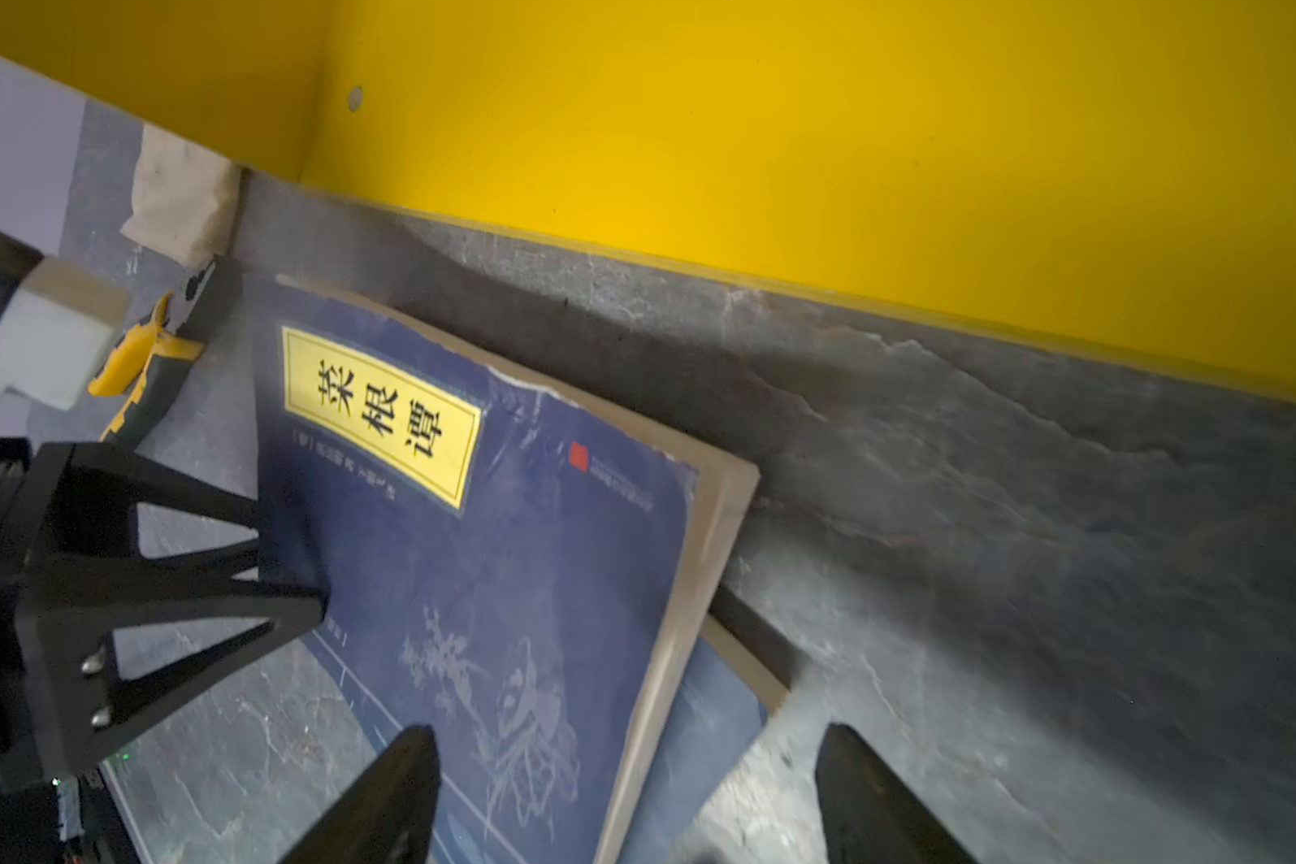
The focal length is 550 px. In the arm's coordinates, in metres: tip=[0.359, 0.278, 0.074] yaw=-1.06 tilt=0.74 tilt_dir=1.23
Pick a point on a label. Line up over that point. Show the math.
Label: pixel (413, 423)
Where the gripper would land: (720, 671)
Gap right in the picture ≈ -0.096 m
Gap up in the picture ≈ 0.062 m
Picture right, in the arm's axes = (cos(yaw), sin(yaw)) = (cos(-1.06), sin(-1.06)) = (0.489, -0.872)
Picture up, in the arm's axes = (-sin(yaw), cos(yaw)) = (0.872, 0.489)
Move = gap right × picture right + gap up × picture up = -0.096 × (0.489, -0.872) + 0.062 × (0.872, 0.489) = (0.007, 0.114) m
Target = tip + move = (0.359, 0.278) + (0.007, 0.114) = (0.366, 0.392) m
Distance to move = √(0.007² + 0.114²) = 0.114 m
Lined up before moving (within 0.02 m)? 0.114 ≥ 0.02, so no
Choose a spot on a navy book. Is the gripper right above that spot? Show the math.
Navy book: pixel (511, 528)
Where the gripper would land: (720, 671)
Gap right in the picture ≈ -0.057 m
Gap up in the picture ≈ 0.032 m
Picture right, in the arm's axes = (cos(yaw), sin(yaw)) = (cos(-1.06), sin(-1.06)) = (0.489, -0.872)
Picture up, in the arm's axes = (-sin(yaw), cos(yaw)) = (0.872, 0.489)
Move = gap right × picture right + gap up × picture up = -0.057 × (0.489, -0.872) + 0.032 × (0.872, 0.489) = (0.000, 0.065) m
Target = tip + move = (0.359, 0.278) + (0.000, 0.065) = (0.359, 0.343) m
Distance to move = √(0.000² + 0.065²) = 0.065 m
Lined up (within 0.02 m)? 0.065 ≥ 0.02, so no
